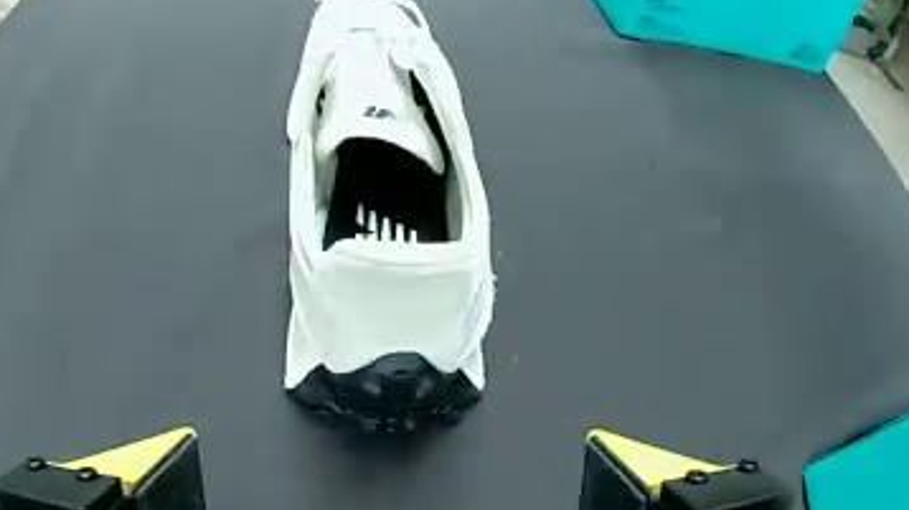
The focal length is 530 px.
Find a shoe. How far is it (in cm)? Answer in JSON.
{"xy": [392, 287], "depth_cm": 16.3}
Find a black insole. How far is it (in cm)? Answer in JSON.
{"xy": [387, 181], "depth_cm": 26.2}
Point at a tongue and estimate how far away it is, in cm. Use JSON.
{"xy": [369, 102], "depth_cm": 23.1}
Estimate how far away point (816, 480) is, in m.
0.205
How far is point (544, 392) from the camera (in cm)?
24.9
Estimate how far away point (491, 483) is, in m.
0.222
